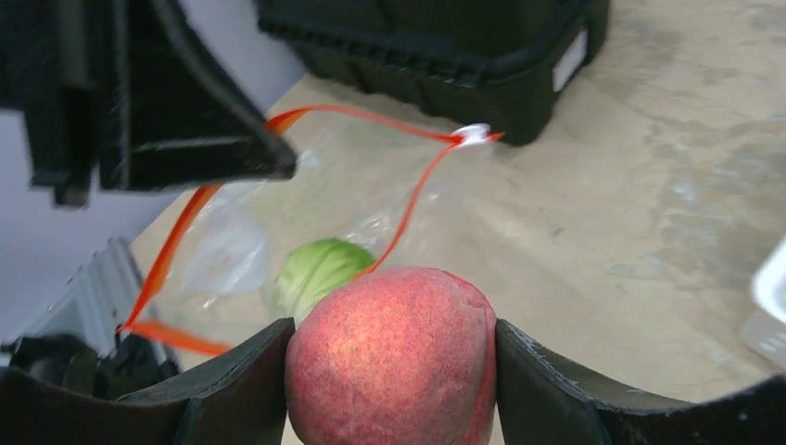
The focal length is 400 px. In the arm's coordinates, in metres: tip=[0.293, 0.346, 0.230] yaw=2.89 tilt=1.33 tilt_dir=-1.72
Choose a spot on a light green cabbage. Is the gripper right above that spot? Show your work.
Light green cabbage: pixel (325, 261)
Where the gripper would land: (393, 326)
Error right in the image ≈ -0.115 m
Error up in the image ≈ 0.115 m
Image right, in the arm's axes = (cos(yaw), sin(yaw)) = (cos(2.89), sin(2.89)) = (-0.969, 0.249)
Image up, in the arm's axes = (-sin(yaw), cos(yaw)) = (-0.249, -0.969)
Move = error right · image right + error up · image up = -0.115 · (-0.969, 0.249) + 0.115 · (-0.249, -0.969) = (0.083, -0.140) m
Goal = tip + move = (0.293, 0.346) + (0.083, -0.140) = (0.376, 0.206) m
Length of the move = √(0.083² + (-0.140)²) = 0.163 m
Lined up (within 0.02 m)? 0.163 ≥ 0.02, so no
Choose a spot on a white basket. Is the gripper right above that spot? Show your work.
White basket: pixel (765, 324)
Where the gripper would land: (393, 326)
Error right in the image ≈ 0.181 m
Error up in the image ≈ 0.034 m
Image right, in the arm's axes = (cos(yaw), sin(yaw)) = (cos(2.89), sin(2.89)) = (-0.969, 0.249)
Image up, in the arm's axes = (-sin(yaw), cos(yaw)) = (-0.249, -0.969)
Move = error right · image right + error up · image up = 0.181 · (-0.969, 0.249) + 0.034 · (-0.249, -0.969) = (-0.184, 0.012) m
Goal = tip + move = (0.293, 0.346) + (-0.184, 0.012) = (0.109, 0.358) m
Length of the move = √((-0.184)² + 0.012²) = 0.184 m
Lined up (within 0.02 m)? 0.184 ≥ 0.02, so no
